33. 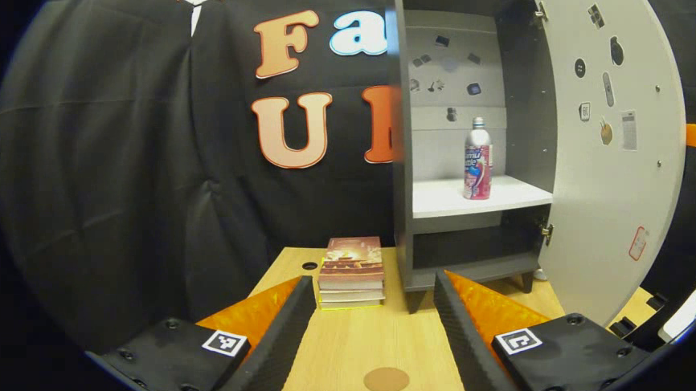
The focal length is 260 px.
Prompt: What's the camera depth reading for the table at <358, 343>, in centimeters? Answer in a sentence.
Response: That's 52.2 cm.

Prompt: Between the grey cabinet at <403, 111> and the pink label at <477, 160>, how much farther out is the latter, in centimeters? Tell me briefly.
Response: Close to 6.8 cm.

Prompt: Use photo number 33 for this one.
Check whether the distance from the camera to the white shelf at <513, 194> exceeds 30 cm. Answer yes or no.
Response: Yes.

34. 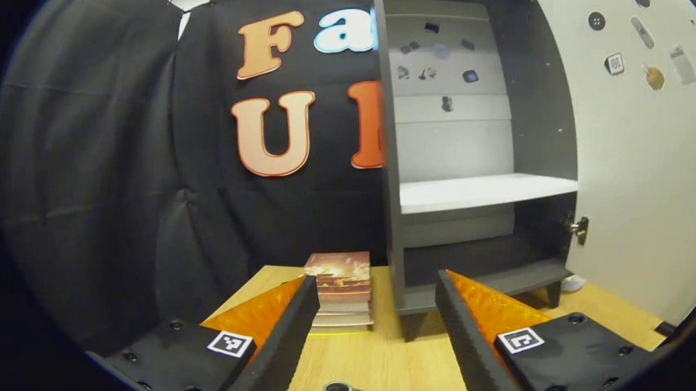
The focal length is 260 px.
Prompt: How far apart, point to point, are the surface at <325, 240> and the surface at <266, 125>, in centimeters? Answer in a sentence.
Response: My estimate is 49.9 cm.

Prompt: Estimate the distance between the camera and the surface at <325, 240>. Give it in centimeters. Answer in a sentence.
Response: I'd estimate 88.0 cm.

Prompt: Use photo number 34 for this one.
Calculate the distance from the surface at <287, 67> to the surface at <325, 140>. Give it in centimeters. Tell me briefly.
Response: Close to 35.3 cm.

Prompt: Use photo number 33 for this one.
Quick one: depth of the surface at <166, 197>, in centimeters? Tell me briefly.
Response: Roughly 78.7 cm.

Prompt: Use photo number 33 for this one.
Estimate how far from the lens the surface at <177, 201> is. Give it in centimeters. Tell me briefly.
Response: Approximately 83.6 cm.

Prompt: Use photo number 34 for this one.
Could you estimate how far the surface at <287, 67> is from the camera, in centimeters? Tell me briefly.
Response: Roughly 80.6 cm from the viewpoint.

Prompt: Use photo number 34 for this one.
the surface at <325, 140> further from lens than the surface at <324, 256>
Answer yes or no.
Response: Yes.

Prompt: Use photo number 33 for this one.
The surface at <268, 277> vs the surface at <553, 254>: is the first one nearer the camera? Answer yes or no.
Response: No.

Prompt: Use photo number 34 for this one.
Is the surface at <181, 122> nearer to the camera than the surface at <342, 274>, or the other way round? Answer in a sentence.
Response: The nearer one is the surface at <342, 274>.

